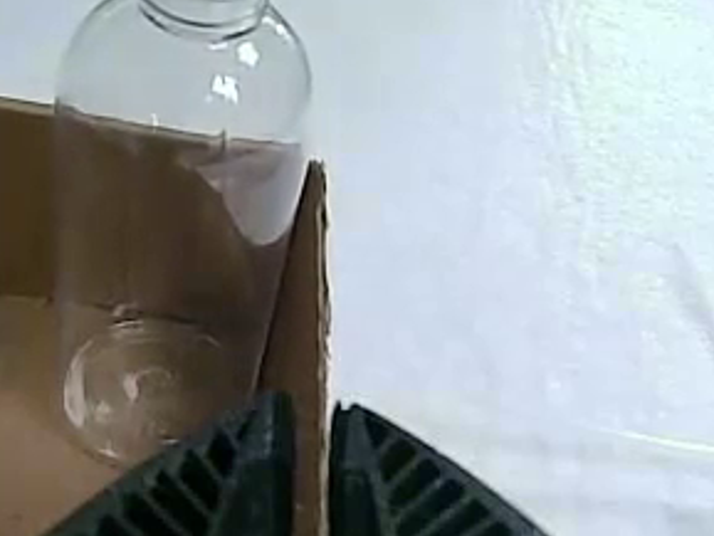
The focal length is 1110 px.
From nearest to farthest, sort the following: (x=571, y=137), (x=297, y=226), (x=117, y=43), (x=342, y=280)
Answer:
(x=117, y=43) → (x=297, y=226) → (x=342, y=280) → (x=571, y=137)

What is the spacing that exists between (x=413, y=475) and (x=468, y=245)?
20.2 centimetres

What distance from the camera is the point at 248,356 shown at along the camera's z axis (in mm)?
234

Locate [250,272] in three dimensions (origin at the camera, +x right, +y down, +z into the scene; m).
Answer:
(-0.020, 0.001, 0.211)

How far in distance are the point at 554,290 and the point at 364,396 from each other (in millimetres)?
74

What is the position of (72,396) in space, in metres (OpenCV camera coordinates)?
(-0.062, 0.028, 0.242)

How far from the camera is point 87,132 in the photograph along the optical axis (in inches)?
7.36

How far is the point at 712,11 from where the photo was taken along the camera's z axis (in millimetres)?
455

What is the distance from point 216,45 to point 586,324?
0.543 ft

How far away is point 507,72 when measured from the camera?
0.393m

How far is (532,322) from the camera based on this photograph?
0.992 ft

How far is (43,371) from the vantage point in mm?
258

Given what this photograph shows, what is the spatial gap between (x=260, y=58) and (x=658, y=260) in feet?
0.624

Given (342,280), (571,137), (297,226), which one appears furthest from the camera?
(571,137)

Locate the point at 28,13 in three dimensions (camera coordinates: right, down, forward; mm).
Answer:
(-106, -82, 366)

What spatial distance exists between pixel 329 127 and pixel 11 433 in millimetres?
150

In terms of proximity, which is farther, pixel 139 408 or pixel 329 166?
pixel 329 166

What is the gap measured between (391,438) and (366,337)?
0.156m

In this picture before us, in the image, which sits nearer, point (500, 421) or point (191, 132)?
point (191, 132)

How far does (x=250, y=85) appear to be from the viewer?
17.7 cm

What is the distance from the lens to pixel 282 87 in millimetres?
183

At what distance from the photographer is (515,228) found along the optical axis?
0.330m

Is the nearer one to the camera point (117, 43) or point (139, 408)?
point (117, 43)
